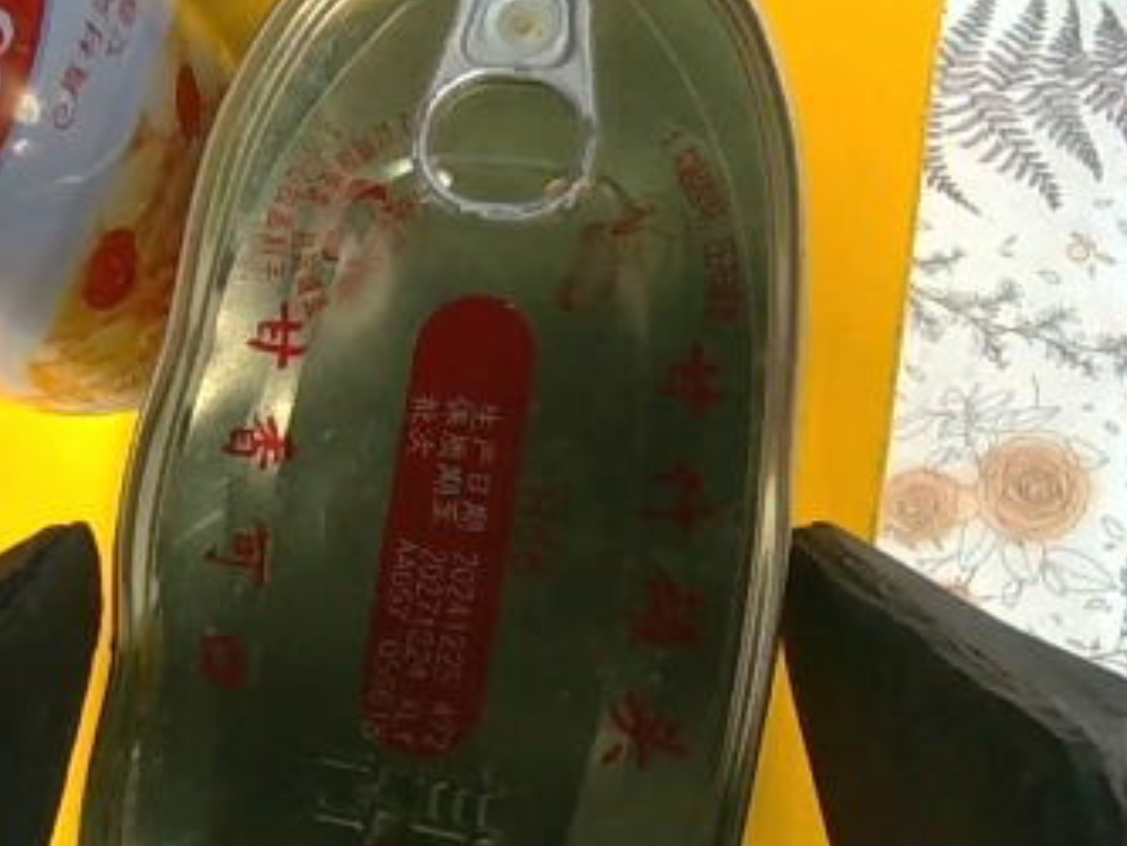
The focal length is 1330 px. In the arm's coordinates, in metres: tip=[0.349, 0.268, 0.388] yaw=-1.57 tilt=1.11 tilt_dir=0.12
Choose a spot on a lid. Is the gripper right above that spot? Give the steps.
Lid: at (451, 549)
Going straight down, the gripper lands at: (439, 546)
Gap right in the picture ≈ 0.005 m
Gap up in the picture ≈ -0.002 m
Picture right, in the arm's axes = (cos(yaw), sin(yaw)) = (cos(-1.57), sin(-1.57)) = (0.001, -1.000)
Picture up, in the arm's axes = (-sin(yaw), cos(yaw)) = (1.000, 0.001)
Move = gap right * picture right + gap up * picture up = 0.005 * (0.001, -1.000) + (-0.002) * (1.000, 0.001) = (-0.002, -0.005) m
New position = tip + move = (0.349, 0.268) + (-0.002, -0.005) = (0.347, 0.263) m
Length of the move = sqrt((-0.002)^2 + (-0.005)^2) = 0.005 m
Lined up (within 0.02 m)? 0.005 < 0.02, so yes
